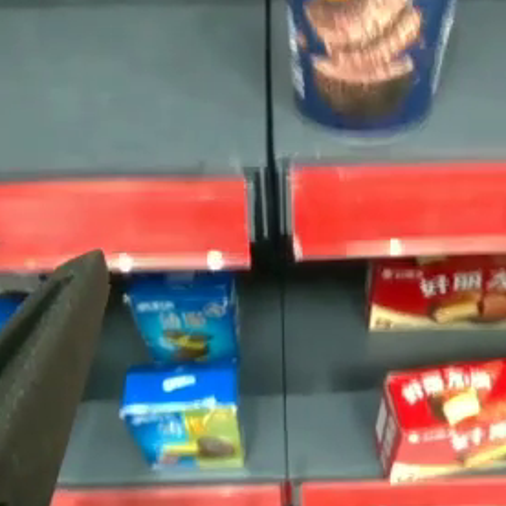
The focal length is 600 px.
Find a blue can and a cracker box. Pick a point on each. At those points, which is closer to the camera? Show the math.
Blue can: pixel (369, 17), depth ≈ 22.2 cm
Cracker box: pixel (505, 411), depth ≈ 50.4 cm
Depths: 22.2 < 50.4
Closer: blue can
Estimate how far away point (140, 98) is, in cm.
29.4
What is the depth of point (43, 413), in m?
0.09
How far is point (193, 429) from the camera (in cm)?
53.4
